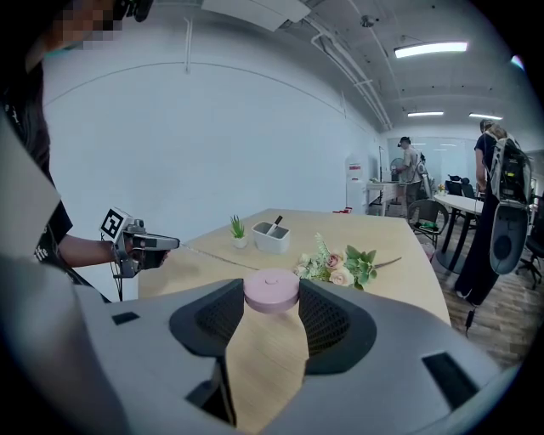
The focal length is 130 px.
Q: Depth-wise, pixel (223, 238) or pixel (217, 230): which comes first?
A: Pixel (223, 238)
Q: Need to know how much deeper pixel (287, 176) is than pixel (348, 217).
A: 62.8 cm
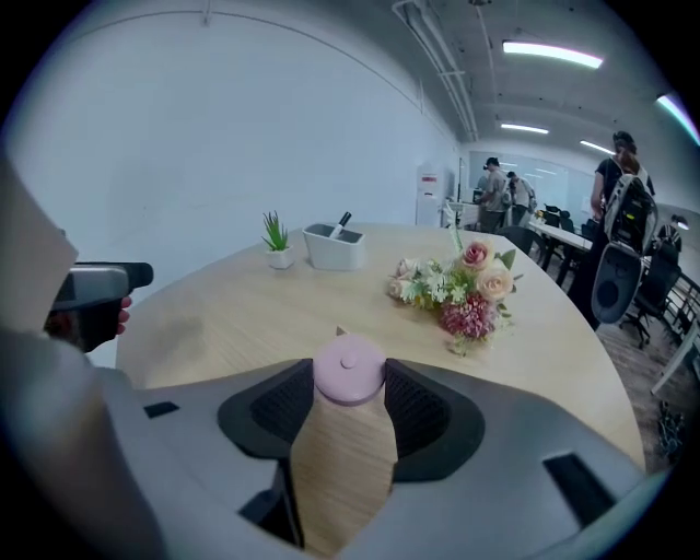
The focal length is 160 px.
Q: Depth-wise, the tape measure at pixel (349, 370) or pixel (412, 231): which comes first?
A: The tape measure at pixel (349, 370)
Q: Need to know how much deeper pixel (287, 174) is than pixel (220, 206).
A: 19.0 cm
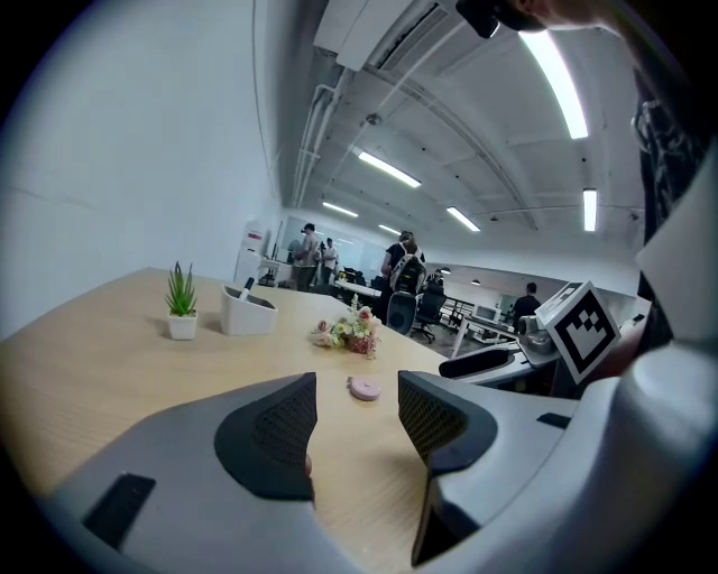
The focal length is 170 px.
Q: Depth-wise, pixel (263, 151) or the pink disc at pixel (362, 389): which comes first?
A: The pink disc at pixel (362, 389)
Q: Need to know how much deeper pixel (506, 198) is than pixel (277, 371).
A: 263.9 cm
